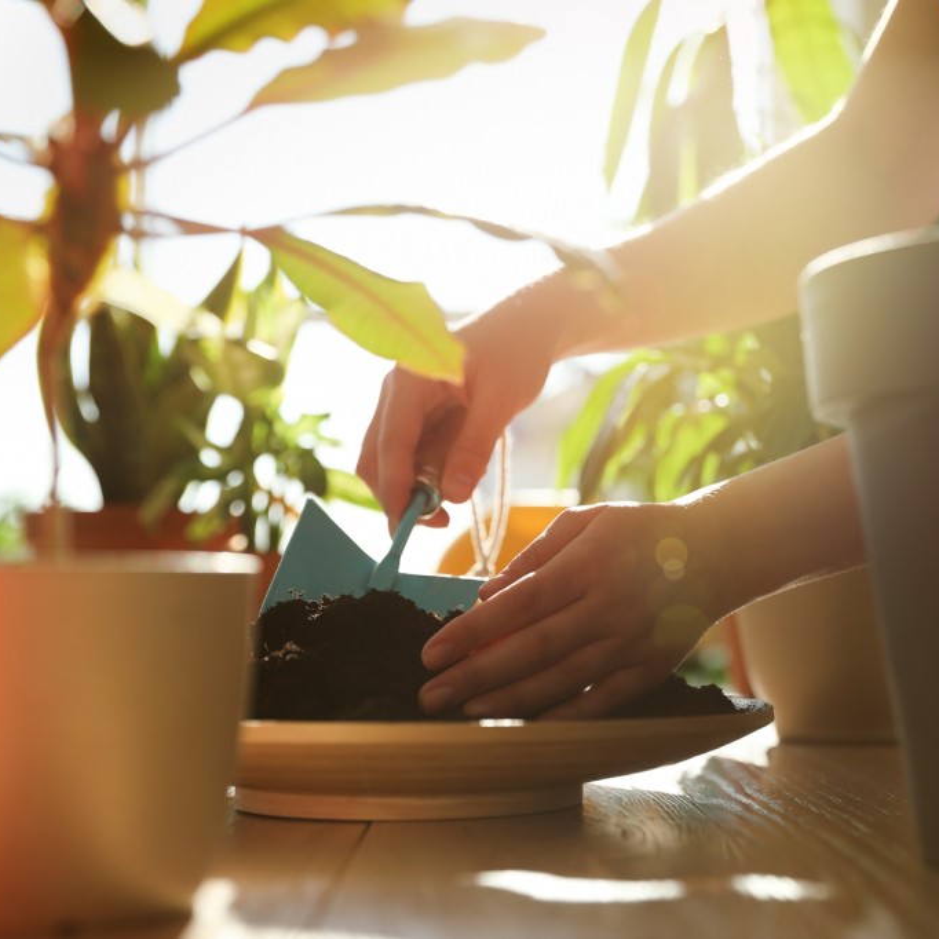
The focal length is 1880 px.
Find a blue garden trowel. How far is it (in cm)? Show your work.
Location: (355, 570)
Opposite edges: (281, 559), (482, 578)
Size in pixels = √((482 - 281)² + (578 - 559)²) = 202 px
Actual size ≈ 11.7 cm
Depth = focal length × actual size / size in pixels = 1880 × 11.7 / 202 = 108.9 cm
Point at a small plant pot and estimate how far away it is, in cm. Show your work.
Location: (819, 660)
Opposite edges: (788, 587), (854, 742)
Size in pixels = √((854 - 788)² + (742 - 587)²) = 168 px
Actual size ≈ 10.9 cm
Depth = focal length × actual size / size in pixels = 1880 × 10.9 / 168 = 122.0 cm
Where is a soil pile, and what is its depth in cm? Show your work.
Location: (383, 662)
Opposite edges: (256, 650), (730, 701)
Size in pixels = √((730 - 256)² + (701 - 650)²) = 477 px
Actual size ≈ 23.0 cm
Depth = focal length × actual size / size in pixels = 1880 × 23.0 / 477 = 90.6 cm
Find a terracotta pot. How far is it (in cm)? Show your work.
Location: (127, 532)
Opposite edges: (24, 522), (230, 539)
Size in pixels = √((230 - 24)² + (539 - 522)²) = 207 px
Actual size ≈ 17.2 cm
Depth = focal length × actual size / size in pixels = 1880 × 17.2 / 207 = 156.2 cm
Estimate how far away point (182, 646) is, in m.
0.69
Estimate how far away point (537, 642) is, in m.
0.91
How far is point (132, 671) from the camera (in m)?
0.69
